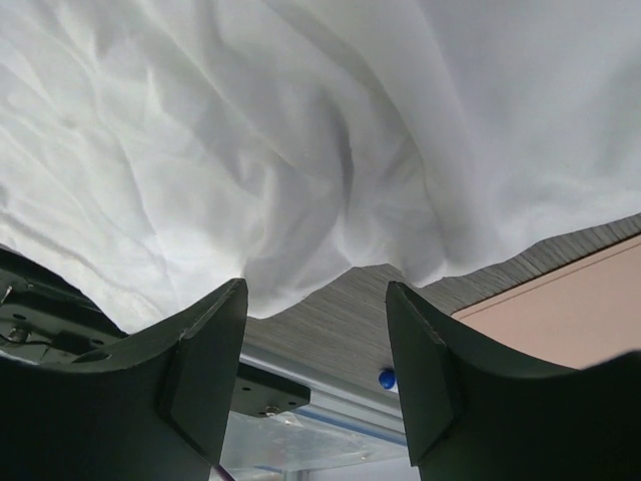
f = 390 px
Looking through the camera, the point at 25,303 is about 203 mm away.
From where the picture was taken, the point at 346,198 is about 135 mm away.
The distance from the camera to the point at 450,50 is 94 mm.
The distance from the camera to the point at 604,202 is 131 mm.
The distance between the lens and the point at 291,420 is 345 mm.
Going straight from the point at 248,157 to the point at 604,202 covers 119 mm.
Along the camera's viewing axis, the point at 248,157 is 122 mm out.
